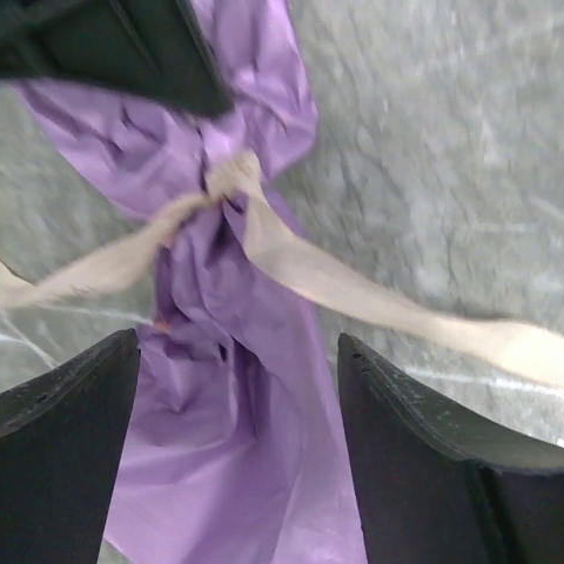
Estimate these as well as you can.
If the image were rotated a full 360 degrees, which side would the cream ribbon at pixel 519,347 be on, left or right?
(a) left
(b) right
(b)
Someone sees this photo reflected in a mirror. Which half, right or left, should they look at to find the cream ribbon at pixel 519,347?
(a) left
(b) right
(a)
